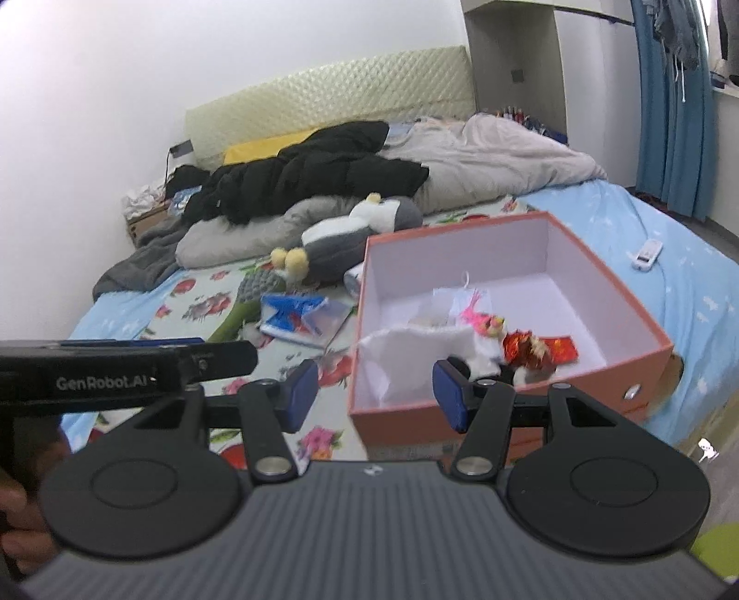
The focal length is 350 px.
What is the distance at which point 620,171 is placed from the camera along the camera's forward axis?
180.2cm

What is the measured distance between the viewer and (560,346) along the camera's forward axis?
1.303 feet

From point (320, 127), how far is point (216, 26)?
1.048 m

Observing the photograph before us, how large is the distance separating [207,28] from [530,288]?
7.764ft

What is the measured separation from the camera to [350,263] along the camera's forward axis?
61.5cm

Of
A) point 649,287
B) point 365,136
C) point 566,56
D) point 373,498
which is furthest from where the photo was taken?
point 566,56

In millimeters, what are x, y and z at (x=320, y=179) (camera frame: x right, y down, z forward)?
(-133, -269, 815)

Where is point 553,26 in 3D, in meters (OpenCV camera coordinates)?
(1.008, -1.476, 1.311)

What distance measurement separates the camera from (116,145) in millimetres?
1517

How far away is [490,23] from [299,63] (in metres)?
1.247

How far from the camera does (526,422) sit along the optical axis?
9.0cm

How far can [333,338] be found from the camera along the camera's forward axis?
1.768 ft

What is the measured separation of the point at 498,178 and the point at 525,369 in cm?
65.2

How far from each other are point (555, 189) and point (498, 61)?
1536 millimetres

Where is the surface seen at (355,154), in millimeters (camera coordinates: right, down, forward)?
(-47, -336, 820)

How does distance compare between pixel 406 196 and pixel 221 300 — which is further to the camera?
pixel 406 196

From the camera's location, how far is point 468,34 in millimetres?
1676

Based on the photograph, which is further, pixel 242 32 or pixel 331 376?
pixel 242 32

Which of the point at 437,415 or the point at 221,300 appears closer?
the point at 437,415

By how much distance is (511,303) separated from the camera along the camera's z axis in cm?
51.0

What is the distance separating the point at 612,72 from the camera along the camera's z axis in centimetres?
142.6

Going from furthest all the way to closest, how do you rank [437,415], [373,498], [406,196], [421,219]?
1. [406,196]
2. [421,219]
3. [437,415]
4. [373,498]

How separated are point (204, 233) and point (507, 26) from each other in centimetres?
216.9
